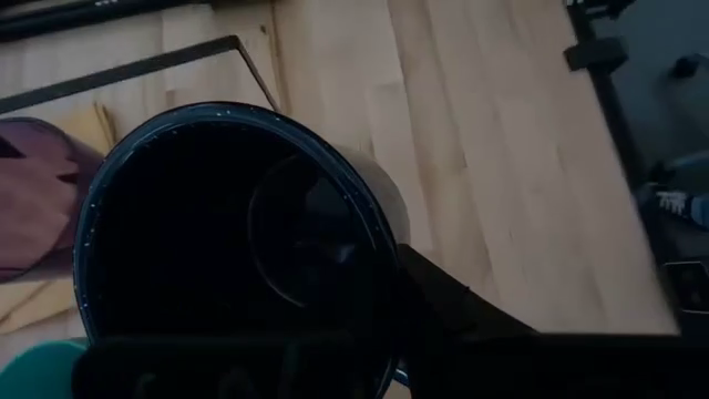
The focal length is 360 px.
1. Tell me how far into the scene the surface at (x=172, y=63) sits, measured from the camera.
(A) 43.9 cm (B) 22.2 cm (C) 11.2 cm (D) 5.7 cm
(B) 22.2 cm
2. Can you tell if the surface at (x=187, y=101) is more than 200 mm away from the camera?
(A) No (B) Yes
(B) Yes
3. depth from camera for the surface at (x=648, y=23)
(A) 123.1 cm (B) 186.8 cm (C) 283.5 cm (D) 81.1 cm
(A) 123.1 cm
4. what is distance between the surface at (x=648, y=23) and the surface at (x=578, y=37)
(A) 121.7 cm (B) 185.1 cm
(A) 121.7 cm
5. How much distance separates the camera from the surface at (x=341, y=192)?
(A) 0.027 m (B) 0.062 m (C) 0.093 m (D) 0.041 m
(C) 0.093 m
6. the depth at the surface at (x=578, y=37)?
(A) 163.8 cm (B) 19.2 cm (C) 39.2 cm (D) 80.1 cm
(C) 39.2 cm
